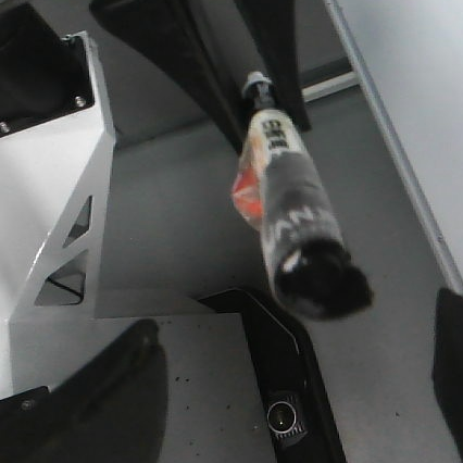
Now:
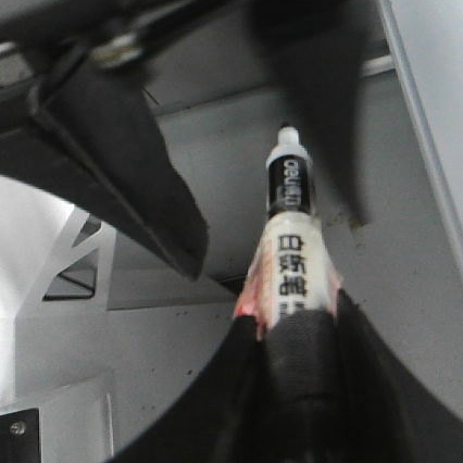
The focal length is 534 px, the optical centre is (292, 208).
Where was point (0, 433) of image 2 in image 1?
[10, 410]
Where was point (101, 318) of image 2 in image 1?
[89, 326]
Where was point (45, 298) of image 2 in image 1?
[36, 303]
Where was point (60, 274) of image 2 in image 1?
[50, 278]
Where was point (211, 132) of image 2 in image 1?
[176, 160]
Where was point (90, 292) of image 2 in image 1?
[79, 298]
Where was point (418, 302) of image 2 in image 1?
[390, 303]
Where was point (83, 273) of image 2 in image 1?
[72, 278]
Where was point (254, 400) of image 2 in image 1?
on the gripper
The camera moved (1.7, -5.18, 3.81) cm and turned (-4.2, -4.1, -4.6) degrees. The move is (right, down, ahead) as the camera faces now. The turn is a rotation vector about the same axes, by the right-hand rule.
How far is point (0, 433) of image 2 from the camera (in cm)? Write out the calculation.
Match in image 1: (10, 410)
Lens distortion: small
With the camera's turn undone = (10, 410) rotated by (4.2, 4.1, 4.6) degrees = (50, 340)
Shift in y = 340 - 433 = -93 px
Pixels from centre = 340 - 208 = 132 px
Depth = (focal length * move down - pixels from centre * move ahead) / shift = (534 * (-5.18) - 132 * 3.81) / (-93) = (-2766.12 - 502.92) / (-93) = -3269.04 / (-93) = 35.2 cm
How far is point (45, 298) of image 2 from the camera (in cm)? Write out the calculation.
Match in image 1: (36, 303)
Lens distortion: small
With the camera's turn undone = (36, 303) rotated by (4.2, 4.1, 4.6) degrees = (79, 242)
Shift in y = 242 - 298 = -56 px
Pixels from centre = 242 - 208 = 34 px
Depth = (focal length * move down - pixels from centre * move ahead) / shift = (534 * (-5.18) - 34 * 3.81) / (-56) = (-2766.12 - 129.54) / (-56) = -2895.66 / (-56) = 51.7 cm
